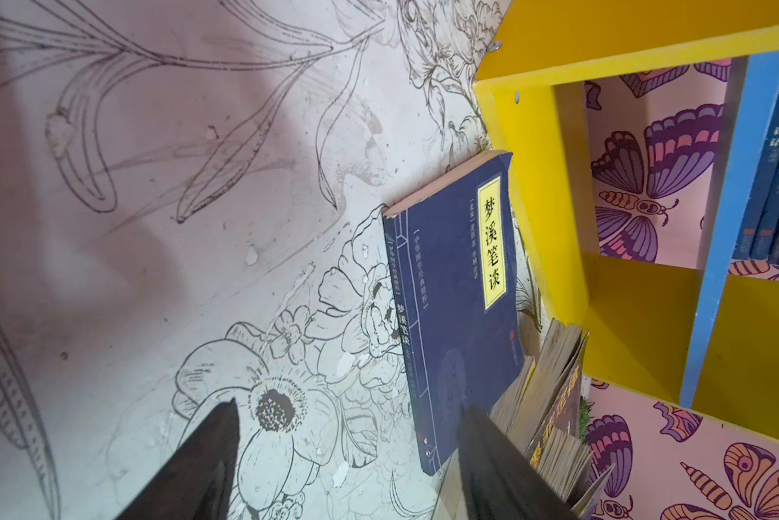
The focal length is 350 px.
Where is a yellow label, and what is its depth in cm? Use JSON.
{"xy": [489, 192], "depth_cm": 24.9}
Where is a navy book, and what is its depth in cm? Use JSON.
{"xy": [447, 228], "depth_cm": 22.0}
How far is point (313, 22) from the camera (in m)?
0.15
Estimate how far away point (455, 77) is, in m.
0.23
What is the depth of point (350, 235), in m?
0.17
